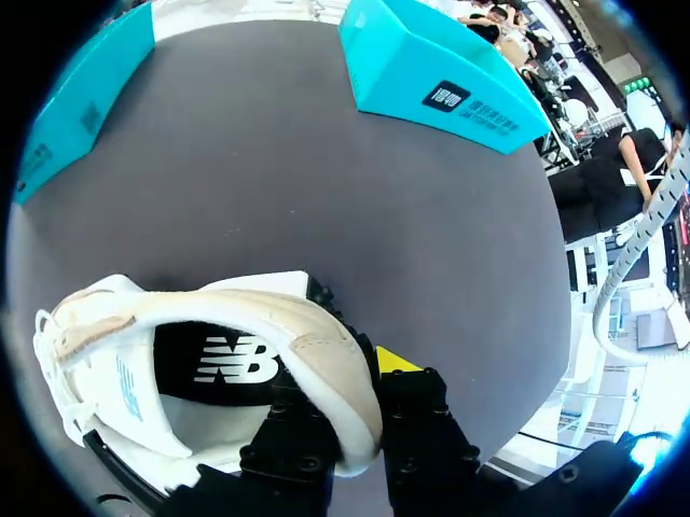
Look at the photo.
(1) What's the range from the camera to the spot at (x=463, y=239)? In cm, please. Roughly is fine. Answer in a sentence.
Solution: From the viewpoint of this photo, the spot at (x=463, y=239) is 29 cm away.
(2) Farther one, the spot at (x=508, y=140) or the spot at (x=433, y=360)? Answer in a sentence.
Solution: Depth comparison of the spot at (x=508, y=140) and the spot at (x=433, y=360): the farther is the spot at (x=508, y=140).
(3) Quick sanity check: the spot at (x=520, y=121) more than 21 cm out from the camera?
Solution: Yes.
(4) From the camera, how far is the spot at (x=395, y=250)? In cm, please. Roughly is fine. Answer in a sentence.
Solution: In camera coordinates, the spot at (x=395, y=250) has a depth of 25 cm.
